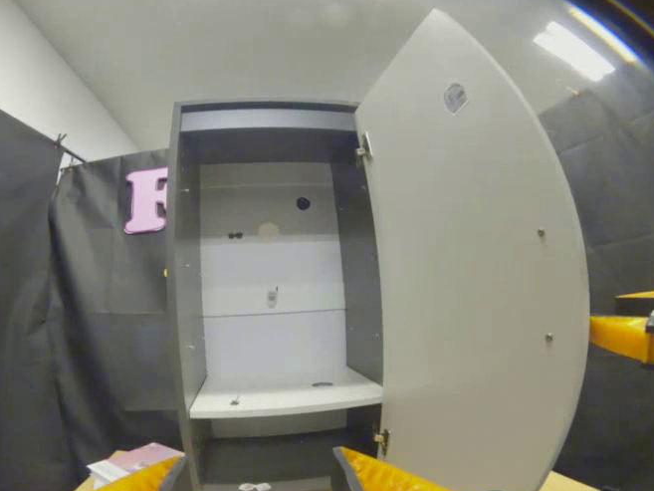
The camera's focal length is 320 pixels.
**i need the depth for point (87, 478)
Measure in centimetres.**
63.7cm.

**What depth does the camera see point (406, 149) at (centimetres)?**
48.9cm.

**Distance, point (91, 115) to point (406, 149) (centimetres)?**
268.9cm.

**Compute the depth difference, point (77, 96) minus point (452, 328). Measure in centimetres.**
129.1cm.

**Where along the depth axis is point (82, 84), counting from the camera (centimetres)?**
174.3cm.

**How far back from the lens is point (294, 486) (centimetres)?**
45.6cm.

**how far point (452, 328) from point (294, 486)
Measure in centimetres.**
46.8cm.

